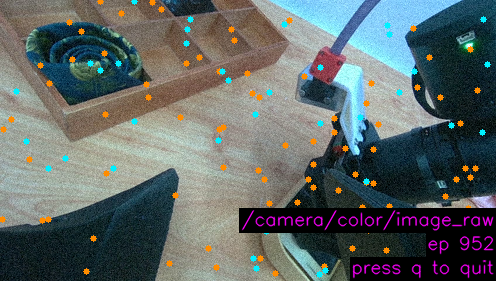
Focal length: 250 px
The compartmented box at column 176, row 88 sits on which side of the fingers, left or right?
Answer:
To bring the tool in line with the compartmented box at column 176, row 88, nudge it left.
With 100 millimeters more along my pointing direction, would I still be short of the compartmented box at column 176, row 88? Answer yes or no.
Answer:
yes
